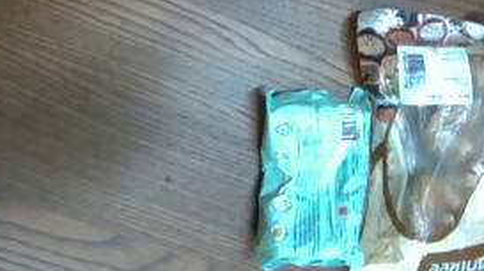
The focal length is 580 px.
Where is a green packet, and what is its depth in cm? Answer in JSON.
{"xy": [318, 123], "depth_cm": 38.1}
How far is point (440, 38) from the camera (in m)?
0.390
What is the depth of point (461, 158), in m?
0.396
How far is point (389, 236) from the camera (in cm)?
39.4
